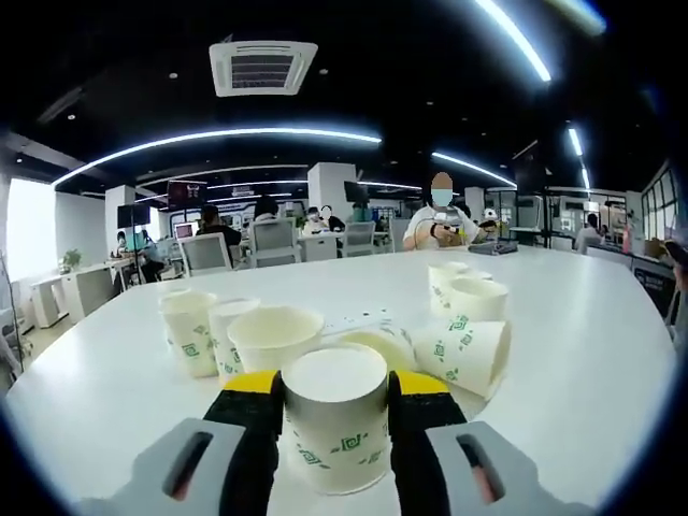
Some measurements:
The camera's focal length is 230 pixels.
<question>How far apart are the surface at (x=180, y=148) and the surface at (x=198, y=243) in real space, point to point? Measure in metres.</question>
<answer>3.27 m</answer>
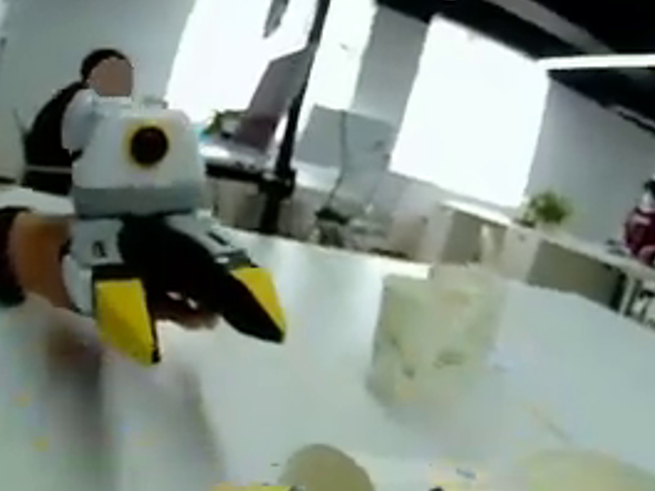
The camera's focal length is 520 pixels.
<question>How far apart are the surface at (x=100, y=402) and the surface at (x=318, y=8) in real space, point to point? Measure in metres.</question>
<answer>0.95 m</answer>
